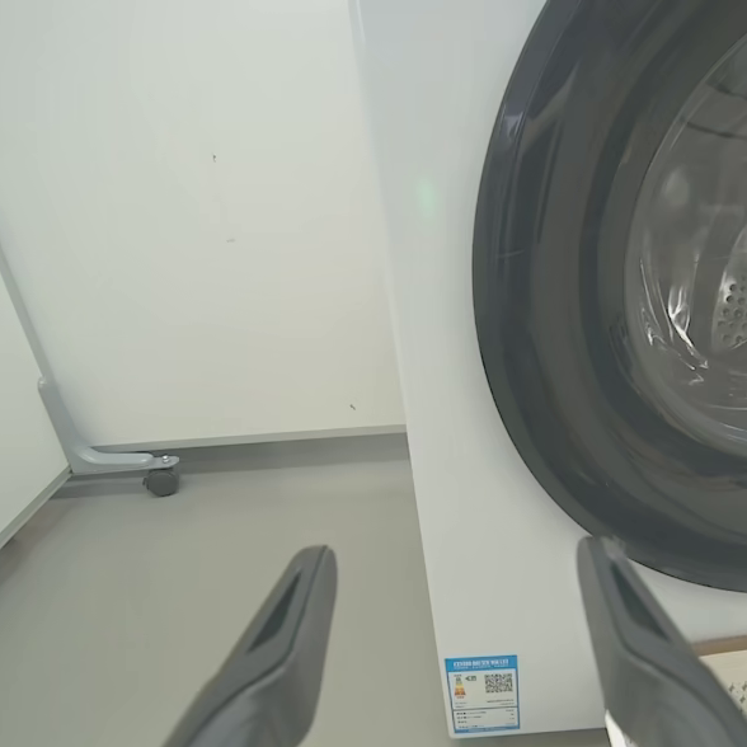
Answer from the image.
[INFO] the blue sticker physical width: 2.4 inches
